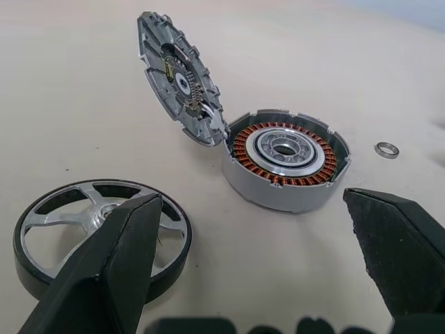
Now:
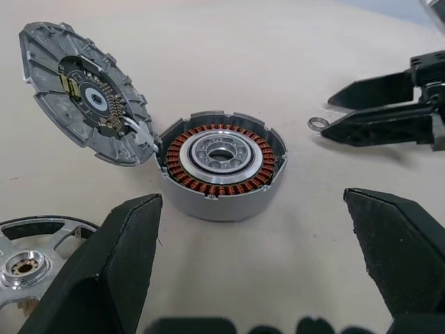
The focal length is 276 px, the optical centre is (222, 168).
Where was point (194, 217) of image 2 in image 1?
[253, 204]
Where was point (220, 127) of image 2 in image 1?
[284, 125]
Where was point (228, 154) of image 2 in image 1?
[290, 151]
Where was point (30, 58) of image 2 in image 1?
[144, 39]
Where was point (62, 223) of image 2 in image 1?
[139, 189]
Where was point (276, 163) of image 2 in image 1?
[337, 165]
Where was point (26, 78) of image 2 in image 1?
[141, 55]
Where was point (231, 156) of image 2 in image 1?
[293, 153]
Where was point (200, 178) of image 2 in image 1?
[264, 167]
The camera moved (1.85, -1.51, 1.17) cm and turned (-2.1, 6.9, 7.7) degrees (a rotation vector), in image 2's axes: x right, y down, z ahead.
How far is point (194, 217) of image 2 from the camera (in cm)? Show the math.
In image 1: (253, 204)
Lens distortion: small
With the camera's turn undone = (253, 204) rotated by (2.1, -6.9, -7.7) degrees = (223, 191)
Disparity in x = 223 − 194 = 29 px
Pixels from centre = 223 − 222 = 1 px
Depth = (focal length × move right − pixels from centre × move ahead) / disparity = (276 × 1.85 − 1 × 1.17) / 29 = (510.6 − 1.17) / 29 = 509.43 / 29 = 17.6 cm
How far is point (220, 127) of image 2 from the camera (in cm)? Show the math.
In image 1: (284, 125)
Lens distortion: small
With the camera's turn undone = (284, 125) rotated by (2.1, -6.9, -7.7) degrees = (243, 110)
Disparity in x = 243 − 220 = 23 px
Pixels from centre = 243 − 222 = 21 px
Depth = (focal length × move right − pixels from centre × move ahead) / disparity = (276 × 1.85 − 21 × 1.17) / 23 = (510.6 − 24.57) / 23 = 486.03 / 23 = 21.1 cm
